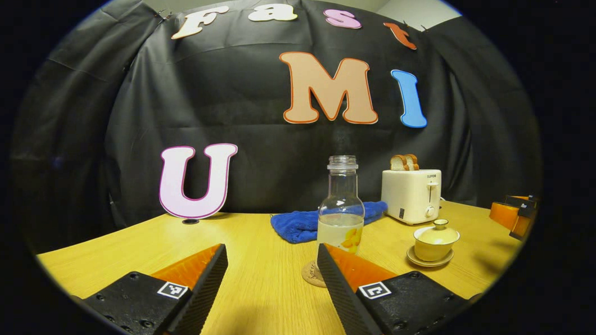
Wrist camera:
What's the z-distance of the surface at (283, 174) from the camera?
23.8 in

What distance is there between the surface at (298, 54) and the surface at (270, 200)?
25.6 in

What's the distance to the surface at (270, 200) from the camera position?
23.7 in

